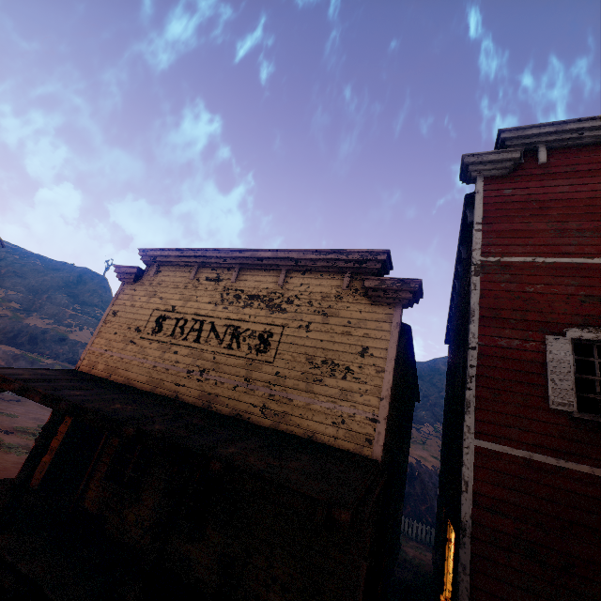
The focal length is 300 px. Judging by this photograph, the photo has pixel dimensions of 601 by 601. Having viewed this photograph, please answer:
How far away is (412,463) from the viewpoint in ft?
83.8

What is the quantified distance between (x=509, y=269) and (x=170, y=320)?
30.6ft

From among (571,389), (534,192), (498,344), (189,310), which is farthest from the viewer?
(189,310)

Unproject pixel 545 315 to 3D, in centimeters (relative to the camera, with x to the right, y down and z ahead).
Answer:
(491, 31, 604)

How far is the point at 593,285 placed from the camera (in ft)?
19.6

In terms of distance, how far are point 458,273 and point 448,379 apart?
573 cm

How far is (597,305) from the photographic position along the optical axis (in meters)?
5.81

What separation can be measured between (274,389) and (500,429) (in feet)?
15.2

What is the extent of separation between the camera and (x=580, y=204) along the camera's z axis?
6773mm

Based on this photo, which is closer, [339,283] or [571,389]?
[571,389]

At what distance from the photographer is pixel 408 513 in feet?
68.3

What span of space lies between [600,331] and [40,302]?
57.9m

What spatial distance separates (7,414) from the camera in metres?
19.9

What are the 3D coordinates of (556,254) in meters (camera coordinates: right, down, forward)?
(5.53, -0.98, 6.49)

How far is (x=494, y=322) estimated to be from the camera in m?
6.31

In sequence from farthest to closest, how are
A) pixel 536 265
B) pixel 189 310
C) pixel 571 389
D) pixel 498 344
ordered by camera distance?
pixel 189 310, pixel 536 265, pixel 498 344, pixel 571 389

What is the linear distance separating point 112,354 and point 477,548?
1048 centimetres

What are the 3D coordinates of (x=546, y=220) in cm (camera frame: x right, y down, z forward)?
(563, -184, 689)

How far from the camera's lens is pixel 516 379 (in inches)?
225

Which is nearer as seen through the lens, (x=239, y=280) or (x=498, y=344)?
(x=498, y=344)

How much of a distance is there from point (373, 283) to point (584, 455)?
476 cm

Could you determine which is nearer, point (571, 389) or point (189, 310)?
point (571, 389)

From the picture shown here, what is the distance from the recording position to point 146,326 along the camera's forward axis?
980 centimetres
